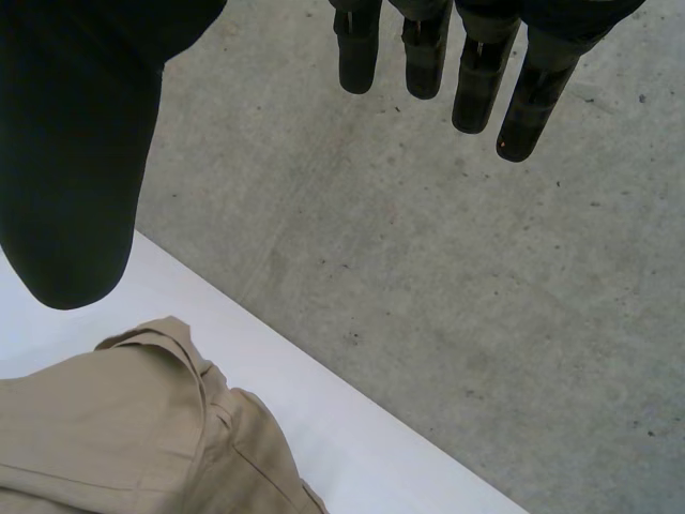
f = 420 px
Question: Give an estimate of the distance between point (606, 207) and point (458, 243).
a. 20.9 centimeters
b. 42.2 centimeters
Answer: a

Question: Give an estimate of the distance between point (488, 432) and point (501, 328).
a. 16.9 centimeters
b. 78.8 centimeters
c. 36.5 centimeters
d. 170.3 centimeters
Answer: a

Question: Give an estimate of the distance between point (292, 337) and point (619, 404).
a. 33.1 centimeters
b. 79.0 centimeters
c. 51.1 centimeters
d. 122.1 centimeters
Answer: c

